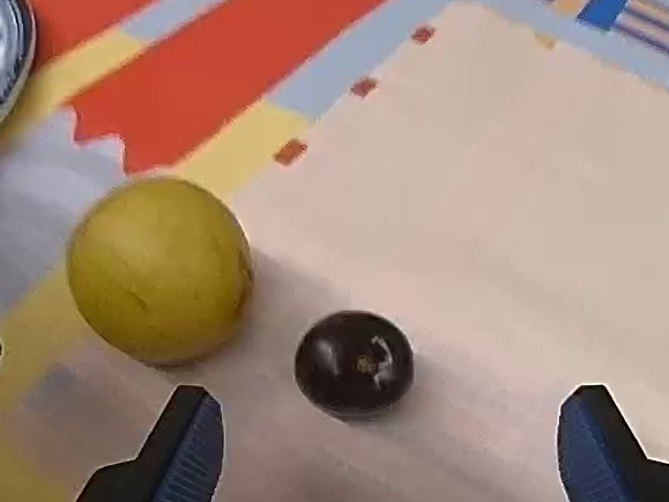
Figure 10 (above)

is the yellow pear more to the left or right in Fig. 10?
left
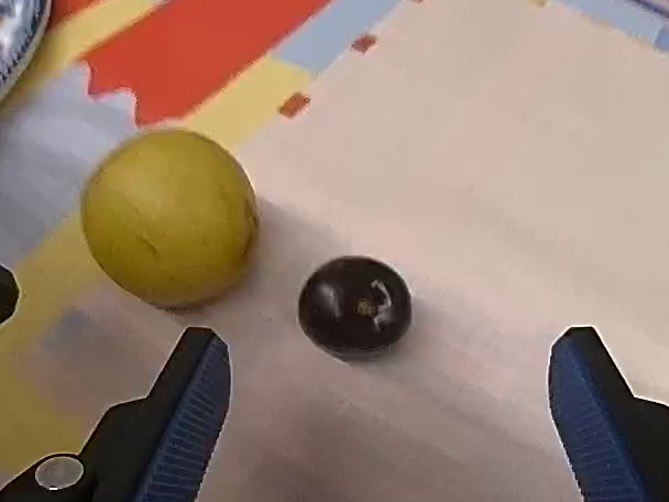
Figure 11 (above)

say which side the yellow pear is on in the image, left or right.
left
